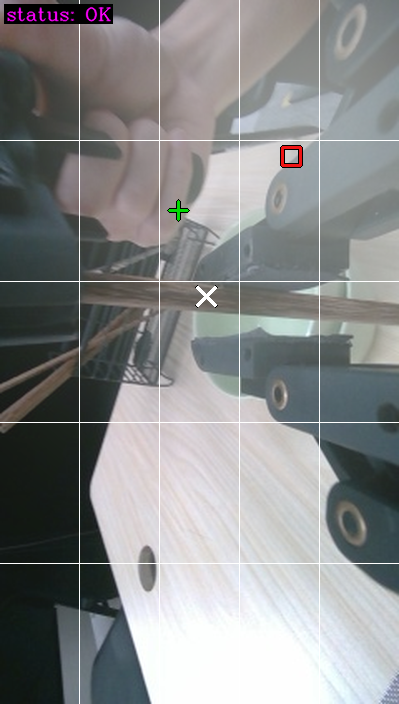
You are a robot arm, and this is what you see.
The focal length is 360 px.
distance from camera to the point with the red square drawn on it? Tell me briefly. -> Roughly 36.2 cm from the viewpoint.
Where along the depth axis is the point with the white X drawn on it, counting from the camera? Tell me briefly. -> Around 8.4 cm.
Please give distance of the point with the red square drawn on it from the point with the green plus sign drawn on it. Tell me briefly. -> About 26.0 cm, straight-line.
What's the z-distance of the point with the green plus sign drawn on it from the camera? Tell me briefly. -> Depth: 16.3 cm.
